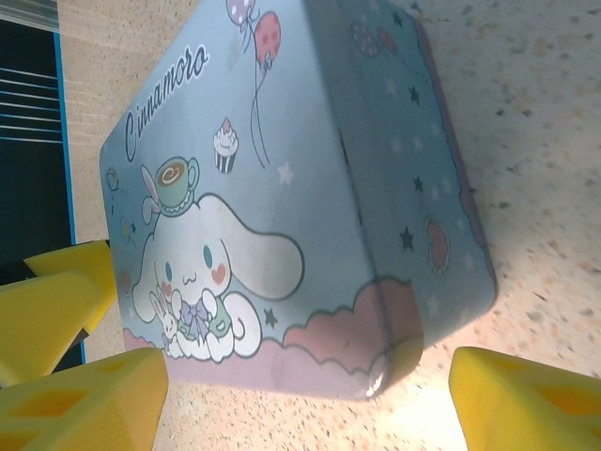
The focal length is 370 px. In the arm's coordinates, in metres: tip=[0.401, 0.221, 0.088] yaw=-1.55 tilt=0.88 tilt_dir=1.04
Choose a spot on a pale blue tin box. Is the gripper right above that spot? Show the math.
Pale blue tin box: pixel (299, 244)
Going straight down, the gripper lands at: (309, 365)
Gap right in the image: about -0.003 m
Gap up in the image: about 0.030 m
Image right, in the arm's axes = (cos(yaw), sin(yaw)) = (cos(-1.55), sin(-1.55)) = (0.021, -1.000)
Image up, in the arm's axes = (-sin(yaw), cos(yaw)) = (1.000, 0.021)
Move = gap right * image right + gap up * image up = -0.003 * (0.021, -1.000) + 0.030 * (1.000, 0.021) = (0.030, 0.004) m
New position = tip + move = (0.401, 0.221) + (0.030, 0.004) = (0.431, 0.225) m
Distance to move = sqrt(0.030^2 + 0.004^2) = 0.030 m
Lined up (within 0.02 m)? 0.030 >= 0.02, so no
